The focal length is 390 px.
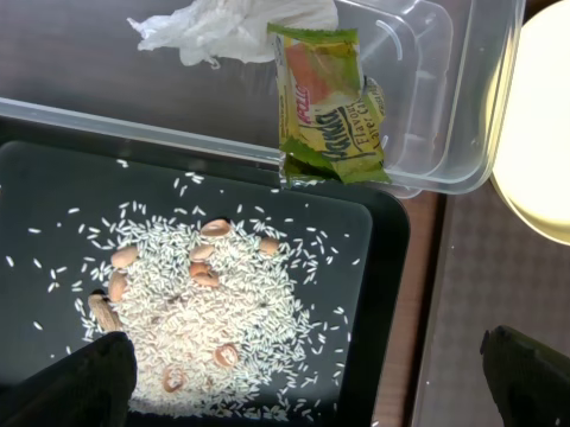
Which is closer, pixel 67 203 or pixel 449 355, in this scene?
pixel 67 203

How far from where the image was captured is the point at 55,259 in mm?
251

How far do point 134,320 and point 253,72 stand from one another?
18.2 centimetres

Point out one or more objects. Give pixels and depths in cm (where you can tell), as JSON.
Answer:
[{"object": "clear tub", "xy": [89, 89]}, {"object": "black tray", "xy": [380, 255], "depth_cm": 26.9}, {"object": "crumpled white wrapper", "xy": [209, 30], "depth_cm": 21.5}]

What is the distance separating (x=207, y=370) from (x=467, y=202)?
0.739 ft

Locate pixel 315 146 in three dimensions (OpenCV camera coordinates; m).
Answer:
(0.013, -0.028, 0.161)

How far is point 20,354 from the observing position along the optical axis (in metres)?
0.254

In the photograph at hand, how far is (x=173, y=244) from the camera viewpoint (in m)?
0.259

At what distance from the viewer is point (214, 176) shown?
0.260 m

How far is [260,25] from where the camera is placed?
0.744 feet

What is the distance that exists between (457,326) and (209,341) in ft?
0.616

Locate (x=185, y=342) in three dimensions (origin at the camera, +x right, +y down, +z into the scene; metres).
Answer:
(-0.066, 0.087, 0.262)

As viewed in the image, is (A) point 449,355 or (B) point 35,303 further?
(A) point 449,355

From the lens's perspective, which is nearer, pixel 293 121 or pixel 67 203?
pixel 293 121

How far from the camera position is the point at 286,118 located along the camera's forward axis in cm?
15.8

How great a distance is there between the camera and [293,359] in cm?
27.7

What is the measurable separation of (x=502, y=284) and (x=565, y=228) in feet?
0.220

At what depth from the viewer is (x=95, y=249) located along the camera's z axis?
253mm
